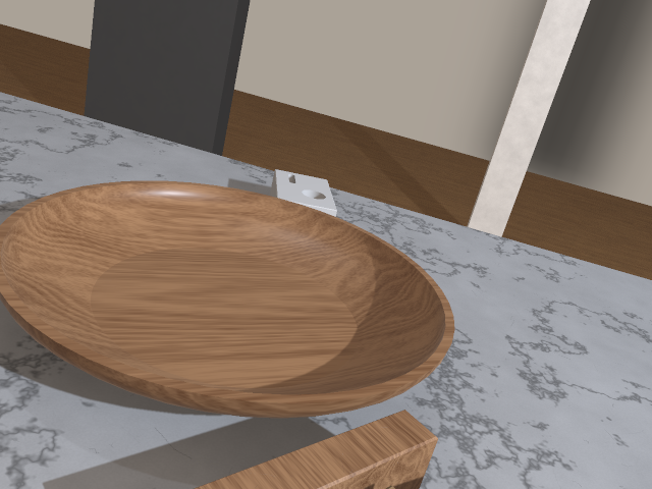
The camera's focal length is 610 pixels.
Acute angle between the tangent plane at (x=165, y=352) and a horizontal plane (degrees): 0
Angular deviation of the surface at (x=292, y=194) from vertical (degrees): 90
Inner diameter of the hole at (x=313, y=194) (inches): 0.7
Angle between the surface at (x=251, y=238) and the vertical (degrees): 68
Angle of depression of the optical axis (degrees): 22
